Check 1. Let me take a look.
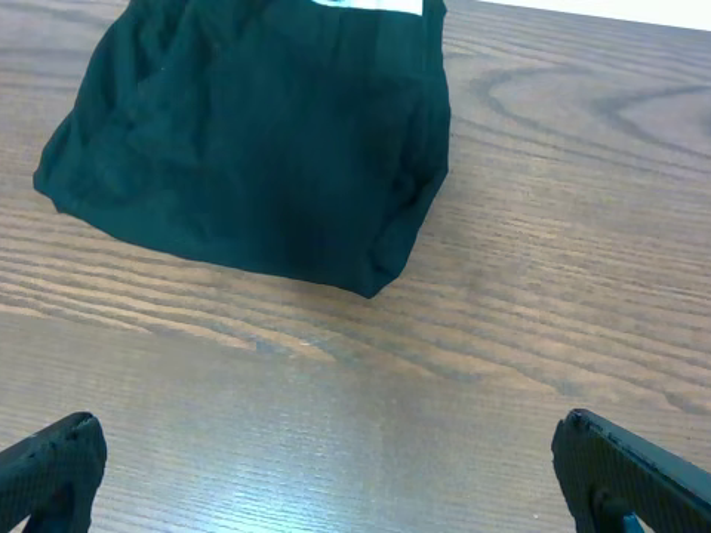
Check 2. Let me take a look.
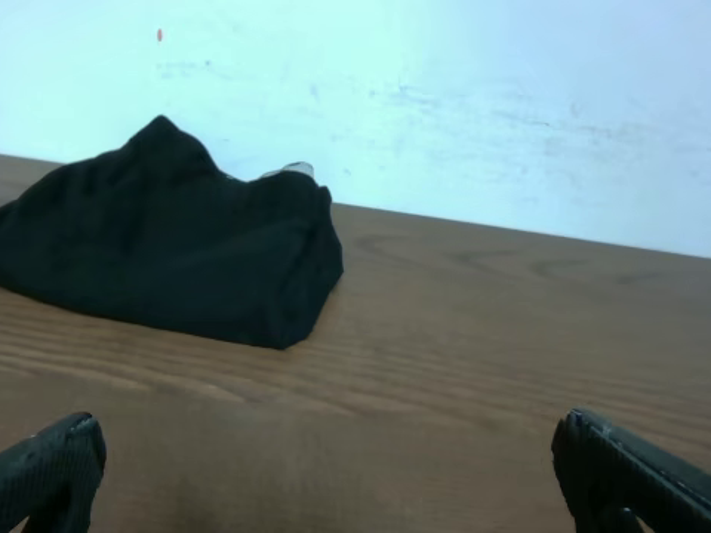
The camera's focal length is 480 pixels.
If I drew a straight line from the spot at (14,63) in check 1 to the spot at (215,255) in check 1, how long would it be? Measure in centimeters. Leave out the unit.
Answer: 27.3
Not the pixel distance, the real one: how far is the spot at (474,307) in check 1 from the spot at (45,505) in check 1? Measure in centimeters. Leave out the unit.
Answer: 32.7
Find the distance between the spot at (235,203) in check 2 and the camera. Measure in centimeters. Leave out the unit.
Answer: 49.2
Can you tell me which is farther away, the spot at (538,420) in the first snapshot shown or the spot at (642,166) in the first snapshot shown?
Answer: spot at (642,166) in the first snapshot shown
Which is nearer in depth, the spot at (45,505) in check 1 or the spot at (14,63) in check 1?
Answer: spot at (45,505) in check 1
